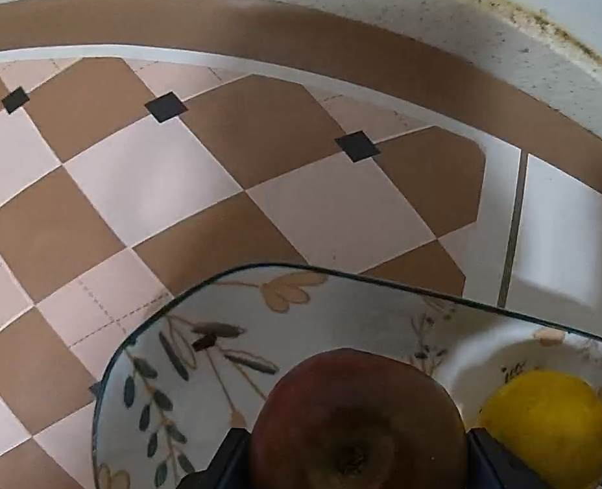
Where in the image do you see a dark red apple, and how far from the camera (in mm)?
[357, 453], 89 mm

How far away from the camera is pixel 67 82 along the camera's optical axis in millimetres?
151

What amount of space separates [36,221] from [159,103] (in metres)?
0.072

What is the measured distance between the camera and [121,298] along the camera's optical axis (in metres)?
0.149

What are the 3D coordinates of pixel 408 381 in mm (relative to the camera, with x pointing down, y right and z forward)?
(36, 29, 99)

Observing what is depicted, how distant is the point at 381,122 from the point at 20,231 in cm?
16.4

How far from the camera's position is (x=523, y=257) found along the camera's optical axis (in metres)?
0.172

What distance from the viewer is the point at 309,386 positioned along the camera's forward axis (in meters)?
0.099

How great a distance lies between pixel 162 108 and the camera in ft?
0.512

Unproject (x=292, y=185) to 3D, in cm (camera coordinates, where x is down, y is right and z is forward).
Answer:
(-2.4, -0.4, 16.0)

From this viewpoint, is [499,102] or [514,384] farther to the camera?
[499,102]

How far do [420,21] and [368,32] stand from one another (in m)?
0.025

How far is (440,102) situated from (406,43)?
0.112ft

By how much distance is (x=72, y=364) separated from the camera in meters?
0.143

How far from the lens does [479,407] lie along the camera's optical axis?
0.155m

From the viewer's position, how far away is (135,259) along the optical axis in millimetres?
151

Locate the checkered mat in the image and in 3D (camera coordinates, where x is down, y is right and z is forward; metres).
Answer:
[105,200], at (-0.022, -0.081, 0.151)

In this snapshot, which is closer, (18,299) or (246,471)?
(246,471)

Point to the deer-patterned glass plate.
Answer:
[158, 381]
